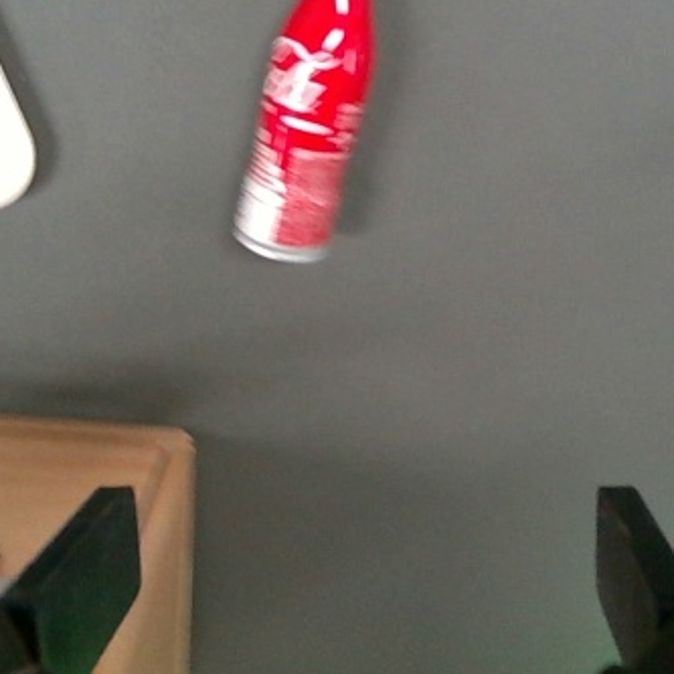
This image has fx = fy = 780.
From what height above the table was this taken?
44.3 centimeters
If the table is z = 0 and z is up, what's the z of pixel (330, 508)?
0.0 centimeters
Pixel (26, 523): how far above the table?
9.7 centimeters
